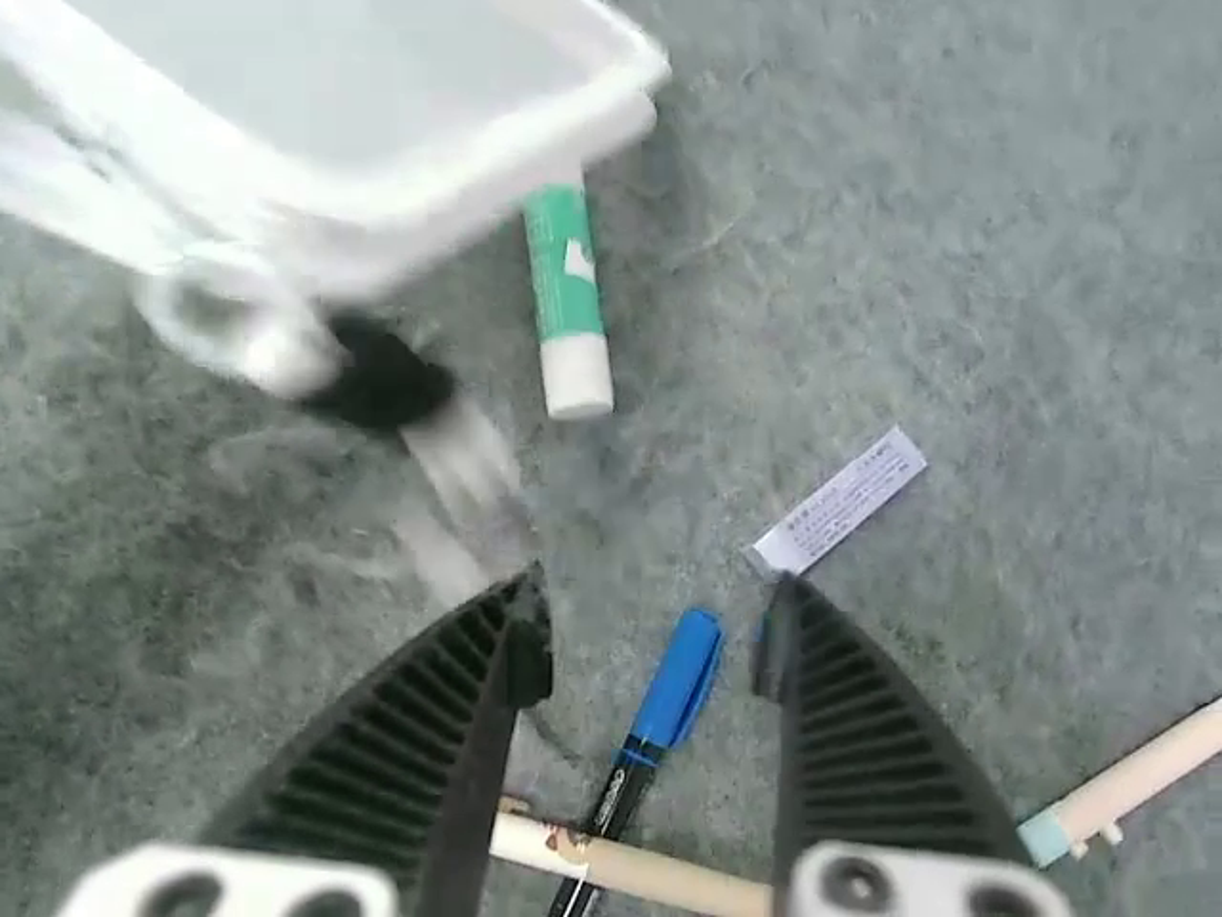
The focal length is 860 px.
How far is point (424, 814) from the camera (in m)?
0.087
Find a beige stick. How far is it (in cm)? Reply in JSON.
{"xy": [632, 875], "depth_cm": 22.0}
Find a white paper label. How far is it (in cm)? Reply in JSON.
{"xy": [837, 501], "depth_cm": 26.6}
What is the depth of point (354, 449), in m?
0.254
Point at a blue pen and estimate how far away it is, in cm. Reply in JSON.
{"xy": [667, 698], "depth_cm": 24.2}
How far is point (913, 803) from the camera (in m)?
0.086
